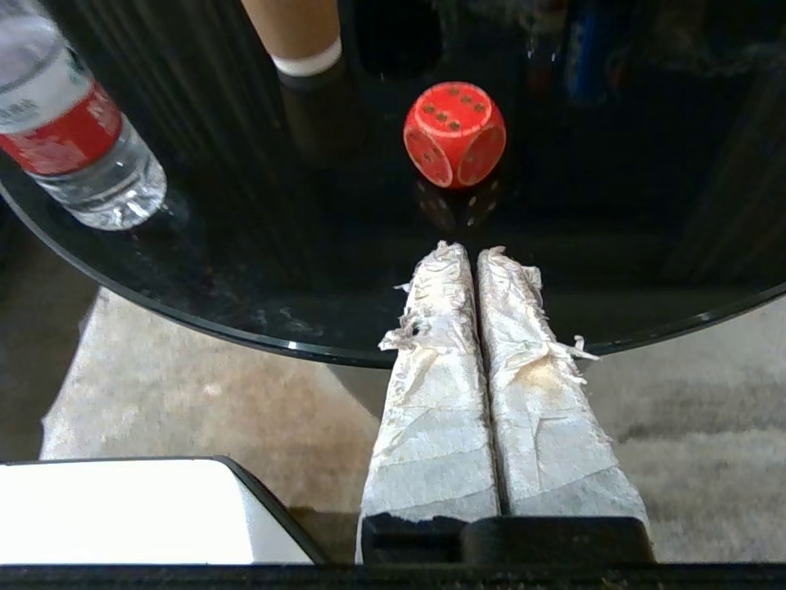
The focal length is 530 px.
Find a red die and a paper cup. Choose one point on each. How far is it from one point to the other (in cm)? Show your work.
Red die: pixel (455, 133), depth: about 31.5 cm
Paper cup: pixel (297, 37), depth: about 39.8 cm
Difference across the image: about 15.4 cm
Depth difference = 39.8 - 31.5 = 8.3 cm
Total distance = sqrt(difference across the image^2 + depth difference^2) = sqrt(15.4^2 + 8.3^2) = 17.5 cm
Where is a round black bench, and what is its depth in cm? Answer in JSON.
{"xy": [719, 246], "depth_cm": 31.8}
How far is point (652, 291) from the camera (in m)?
0.306
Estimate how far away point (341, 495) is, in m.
0.687
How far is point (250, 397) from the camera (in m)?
0.765
